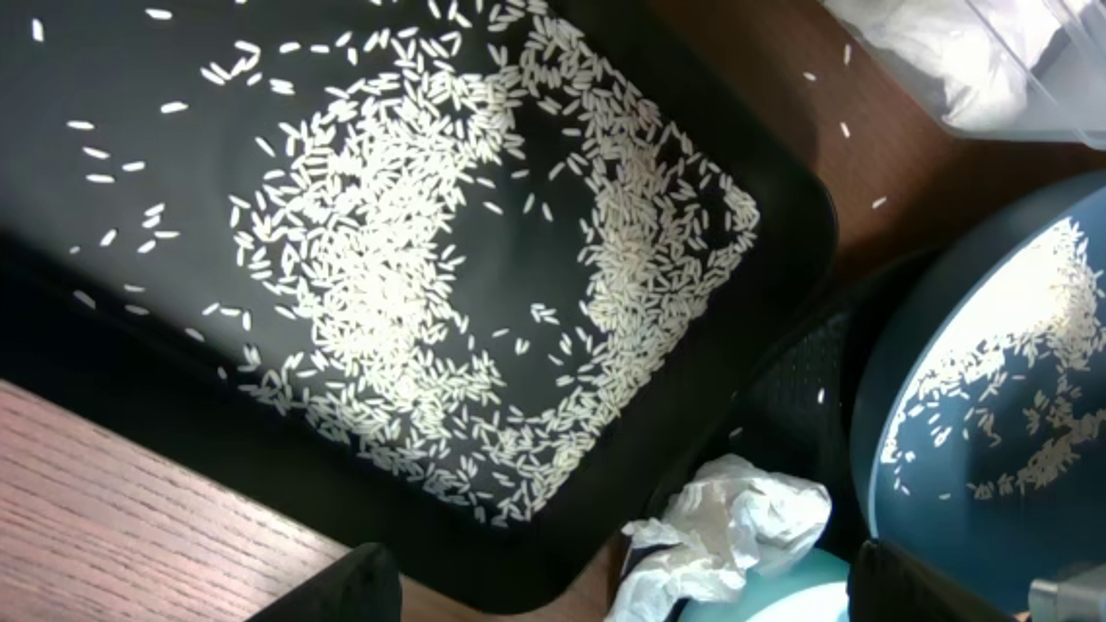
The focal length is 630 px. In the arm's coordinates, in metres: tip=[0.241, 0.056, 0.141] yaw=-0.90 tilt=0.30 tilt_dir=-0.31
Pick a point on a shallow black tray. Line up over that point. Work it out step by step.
Shallow black tray: pixel (119, 368)
Going straight down, the gripper lands at: (523, 333)
Error right in the picture: about -0.126 m
Error up in the picture: about -0.002 m
Picture right, in the arm's axes = (cos(yaw), sin(yaw)) = (cos(-0.90), sin(-0.90)) = (0.622, -0.783)
Picture up, in the arm's axes = (-sin(yaw), cos(yaw)) = (0.783, 0.622)
Move = error right * picture right + error up * picture up = -0.126 * (0.622, -0.783) + (-0.002) * (0.783, 0.622) = (-0.080, 0.097) m
Goal = tip + move = (0.241, 0.056) + (-0.080, 0.097) = (0.161, 0.153) m
Length of the move = sqrt((-0.080)^2 + 0.097^2) = 0.126 m
Lined up before the move (within 0.02 m)? 0.126 >= 0.02, so no
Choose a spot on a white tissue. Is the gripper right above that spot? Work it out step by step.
White tissue: pixel (745, 518)
Going straight down, the gripper lands at: (523, 333)
Error right in the picture: about 0.078 m
Error up in the picture: about -0.068 m
Picture right, in the arm's axes = (cos(yaw), sin(yaw)) = (cos(-0.90), sin(-0.90)) = (0.622, -0.783)
Picture up, in the arm's axes = (-sin(yaw), cos(yaw)) = (0.783, 0.622)
Move = error right * picture right + error up * picture up = 0.078 * (0.622, -0.783) + (-0.068) * (0.783, 0.622) = (-0.005, -0.103) m
Goal = tip + move = (0.241, 0.056) + (-0.005, -0.103) = (0.236, -0.047) m
Length of the move = sqrt((-0.005)^2 + (-0.103)^2) = 0.103 m
Lined up (within 0.02 m)? 0.103 >= 0.02, so no
